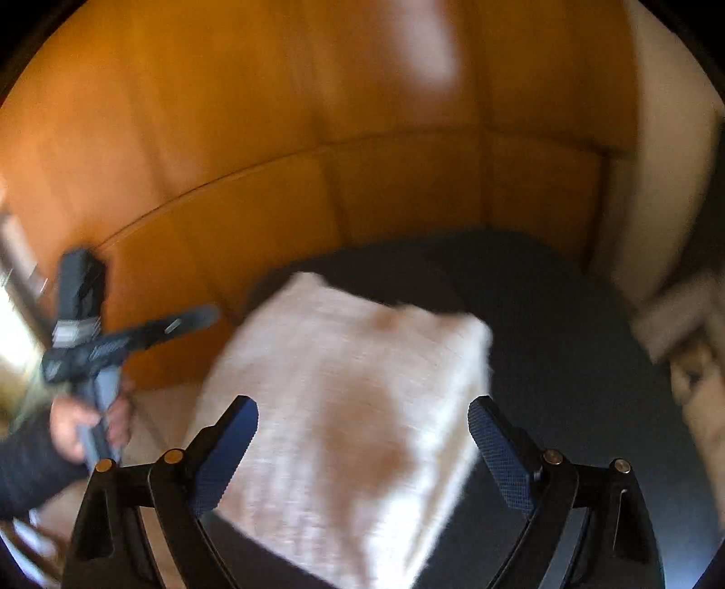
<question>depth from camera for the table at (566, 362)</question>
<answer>28.7 centimeters</answer>
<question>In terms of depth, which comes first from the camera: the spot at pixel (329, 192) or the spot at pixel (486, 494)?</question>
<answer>the spot at pixel (486, 494)</answer>
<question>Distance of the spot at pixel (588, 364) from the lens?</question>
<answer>27.5 centimeters</answer>
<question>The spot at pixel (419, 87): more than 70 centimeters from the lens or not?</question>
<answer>no</answer>
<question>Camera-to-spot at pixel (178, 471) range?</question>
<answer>6.1 centimeters</answer>
